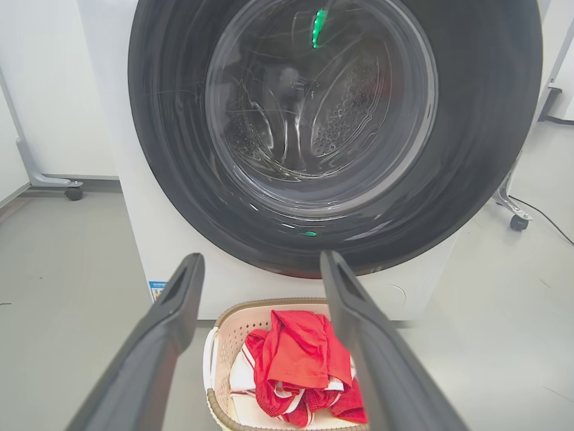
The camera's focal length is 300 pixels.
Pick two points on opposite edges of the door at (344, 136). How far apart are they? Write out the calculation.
True size ≈ 43.8 cm
Opposite edges: (138, 136), (525, 136)
Size in the image = 525 − 138 = 387 px
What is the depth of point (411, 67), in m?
0.37
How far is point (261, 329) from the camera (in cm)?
50.2
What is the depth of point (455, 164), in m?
0.35
